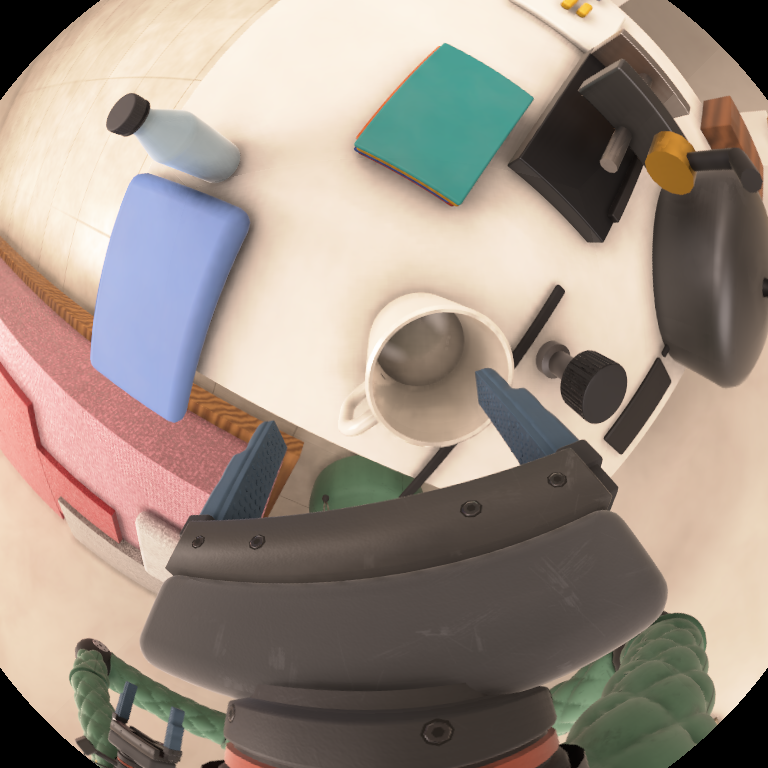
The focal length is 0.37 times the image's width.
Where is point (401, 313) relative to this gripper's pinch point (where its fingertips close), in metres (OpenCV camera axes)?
(0.014, -0.055, 0.006)

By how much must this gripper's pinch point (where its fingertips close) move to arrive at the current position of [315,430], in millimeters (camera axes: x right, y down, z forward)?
(-63, 31, 124)

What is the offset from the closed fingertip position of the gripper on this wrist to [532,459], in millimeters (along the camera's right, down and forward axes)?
(56, 11, -63)

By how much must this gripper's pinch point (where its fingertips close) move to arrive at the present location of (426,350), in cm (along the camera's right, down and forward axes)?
(4.1, -4.4, 9.0)

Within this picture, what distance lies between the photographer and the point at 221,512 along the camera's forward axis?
88mm

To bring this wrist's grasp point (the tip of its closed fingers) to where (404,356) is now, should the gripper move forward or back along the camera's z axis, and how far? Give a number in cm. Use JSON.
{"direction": "forward", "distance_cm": 9.2}

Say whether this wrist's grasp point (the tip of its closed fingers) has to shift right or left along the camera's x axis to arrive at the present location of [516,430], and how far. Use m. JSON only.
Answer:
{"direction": "right", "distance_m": 0.055}

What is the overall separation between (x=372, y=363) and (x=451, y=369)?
0.381 feet

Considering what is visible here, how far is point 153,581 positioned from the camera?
888mm

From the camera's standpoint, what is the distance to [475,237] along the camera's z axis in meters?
0.210

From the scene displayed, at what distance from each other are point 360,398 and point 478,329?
0.106 meters

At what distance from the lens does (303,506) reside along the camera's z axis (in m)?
1.368

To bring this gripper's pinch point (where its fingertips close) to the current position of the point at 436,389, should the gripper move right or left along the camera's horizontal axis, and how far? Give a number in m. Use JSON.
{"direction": "right", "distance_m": 0.049}

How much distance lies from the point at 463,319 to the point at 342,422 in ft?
0.392

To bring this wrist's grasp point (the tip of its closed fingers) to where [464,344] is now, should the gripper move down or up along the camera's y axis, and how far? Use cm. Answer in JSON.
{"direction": "up", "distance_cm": 4.9}

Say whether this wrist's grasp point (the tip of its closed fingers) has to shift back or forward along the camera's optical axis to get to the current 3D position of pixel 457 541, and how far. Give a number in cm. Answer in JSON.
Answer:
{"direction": "back", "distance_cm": 10.4}

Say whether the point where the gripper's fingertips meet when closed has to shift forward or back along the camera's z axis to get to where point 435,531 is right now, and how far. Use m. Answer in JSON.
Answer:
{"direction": "back", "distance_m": 0.100}

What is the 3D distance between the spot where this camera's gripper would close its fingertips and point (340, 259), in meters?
0.134

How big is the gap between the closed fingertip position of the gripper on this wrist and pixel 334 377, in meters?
0.112

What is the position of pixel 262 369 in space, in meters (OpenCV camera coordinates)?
(-0.111, -0.013, 0.248)
